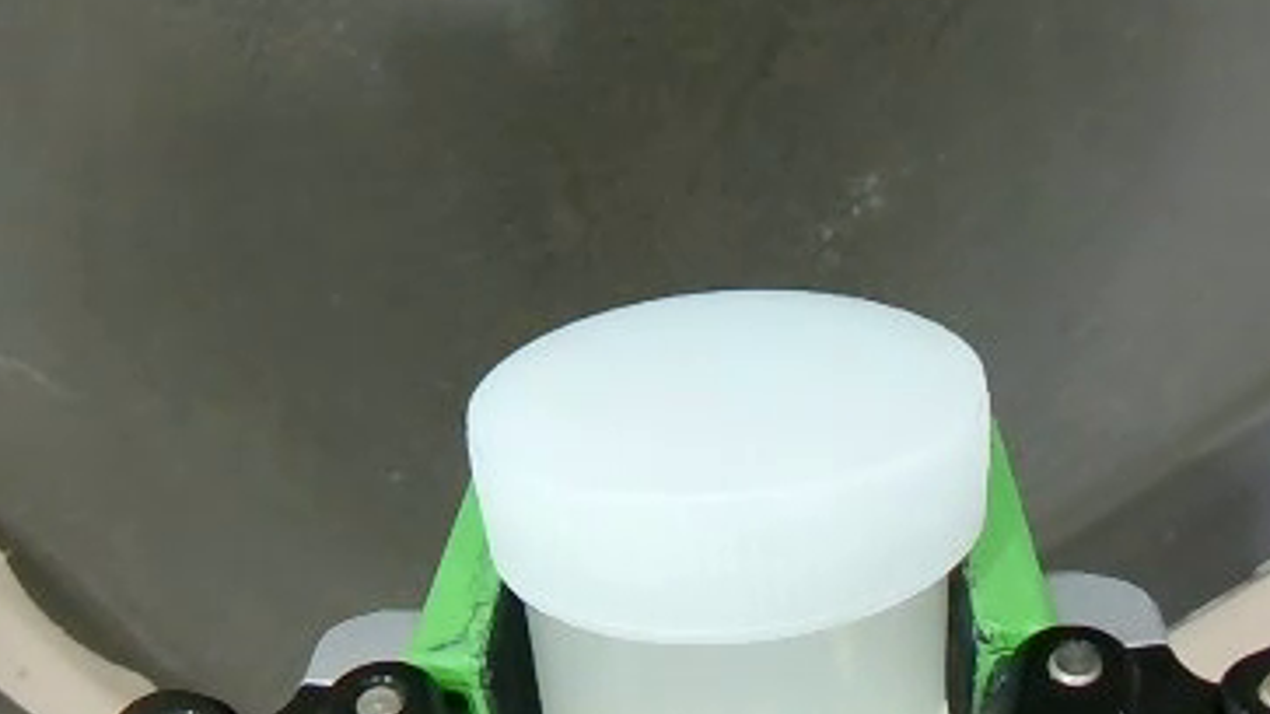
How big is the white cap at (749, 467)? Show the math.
Physical size ≈ 4.8 cm
Edge pixels: (474, 467), (984, 467)
Size in pixels = 984 - 474 = 510 px
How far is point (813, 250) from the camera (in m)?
0.248
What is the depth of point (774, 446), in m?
0.111
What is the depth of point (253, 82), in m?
0.239
